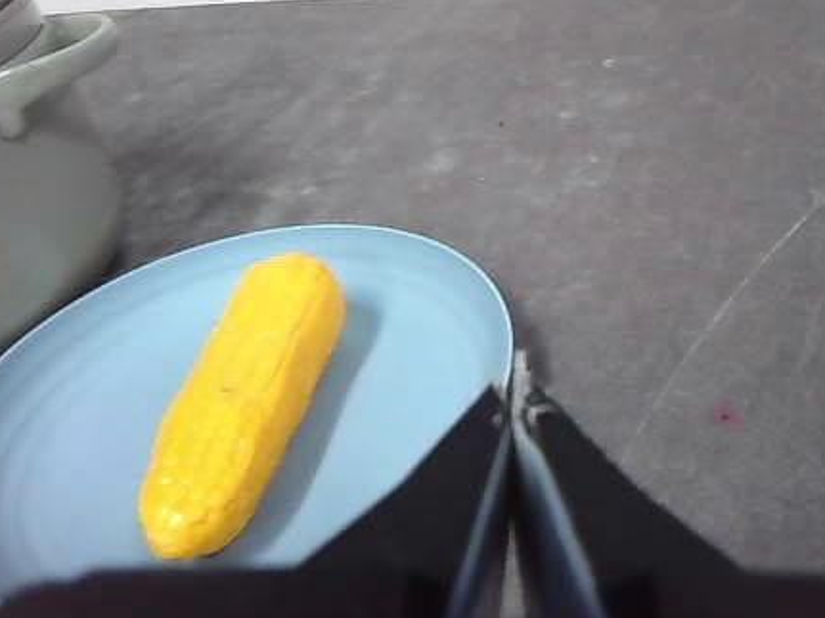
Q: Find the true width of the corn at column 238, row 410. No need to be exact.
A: Roughly 38 mm.
